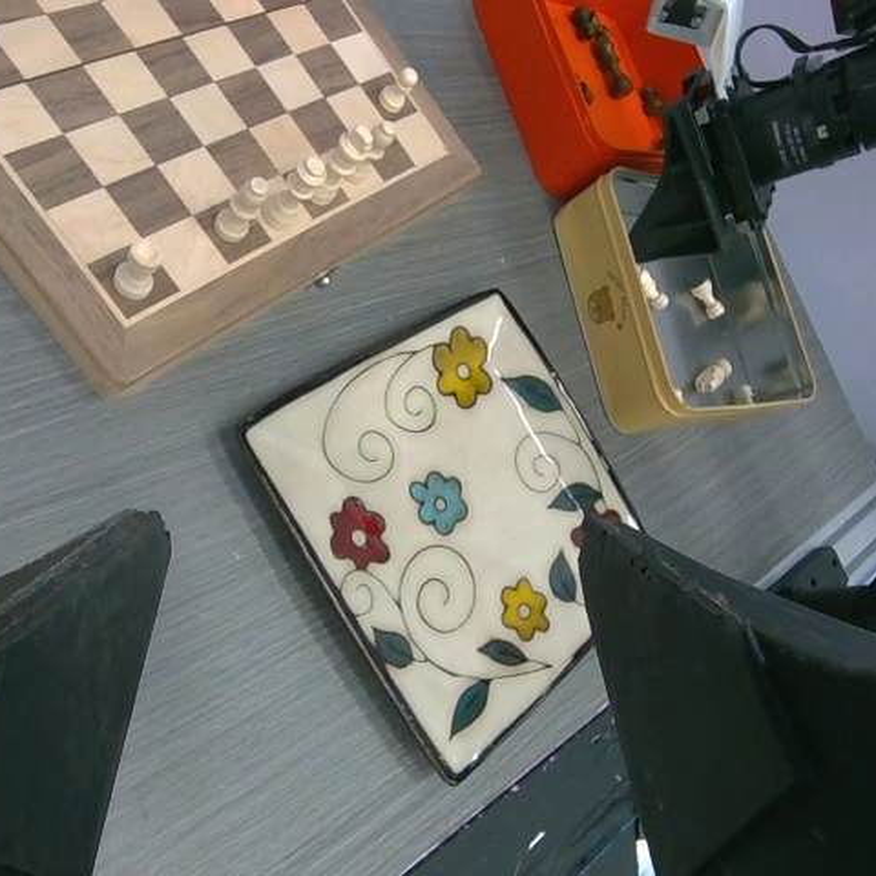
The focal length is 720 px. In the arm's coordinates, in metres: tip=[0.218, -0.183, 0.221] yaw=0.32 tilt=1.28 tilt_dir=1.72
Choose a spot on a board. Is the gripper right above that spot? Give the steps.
Board: at (83, 128)
Spot straight below the gripper: (146, 623)
Error right in the picture: about -0.063 m
Error up in the picture: about 0.221 m
Picture right, in the arm's axes = (cos(yaw), sin(yaw)) = (cos(0.32), sin(0.32)) = (0.949, 0.315)
Picture up, in the arm's axes = (-sin(yaw), cos(yaw)) = (-0.315, 0.949)
Move = error right * picture right + error up * picture up = -0.063 * (0.949, 0.315) + 0.221 * (-0.315, 0.949) = (-0.129, 0.190) m
New position = tip + move = (0.218, -0.183) + (-0.129, 0.190) = (0.089, 0.007) m
Distance to move = sqrt((-0.129)^2 + 0.190^2) = 0.230 m
Lined up (within 0.02 m)? 0.230 >= 0.02, so no
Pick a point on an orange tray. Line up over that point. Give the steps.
Orange tray: at (577, 137)
Spot straight below the gripper: (146, 623)
Error right in the picture: about 0.246 m
Error up in the picture: about 0.342 m
Picture right, in the arm's axes = (cos(yaw), sin(yaw)) = (cos(0.32), sin(0.32)) = (0.949, 0.315)
Picture up, in the arm's axes = (-sin(yaw), cos(yaw)) = (-0.315, 0.949)
Move = error right * picture right + error up * picture up = 0.246 * (0.949, 0.315) + 0.342 * (-0.315, 0.949) = (0.126, 0.402) m
New position = tip + move = (0.218, -0.183) + (0.126, 0.402) = (0.344, 0.219) m
Distance to move = sqrt(0.126^2 + 0.402^2) = 0.421 m
Lined up before the move (within 0.02 m)? 0.421 >= 0.02, so no
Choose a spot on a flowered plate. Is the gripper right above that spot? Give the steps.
Flowered plate: at (431, 473)
Spot straight below the gripper: (146, 623)
Error right in the picture: about 0.144 m
Error up in the picture: about 0.089 m
Picture right, in the arm's axes = (cos(yaw), sin(yaw)) = (cos(0.32), sin(0.32)) = (0.949, 0.315)
Picture up, in the arm's axes = (-sin(yaw), cos(yaw)) = (-0.315, 0.949)
Move = error right * picture right + error up * picture up = 0.144 * (0.949, 0.315) + 0.089 * (-0.315, 0.949) = (0.109, 0.130) m
New position = tip + move = (0.218, -0.183) + (0.109, 0.130) = (0.327, -0.053) m
Distance to move = sqrt(0.109^2 + 0.130^2) = 0.170 m
Lined up (within 0.02 m)? 0.170 >= 0.02, so no
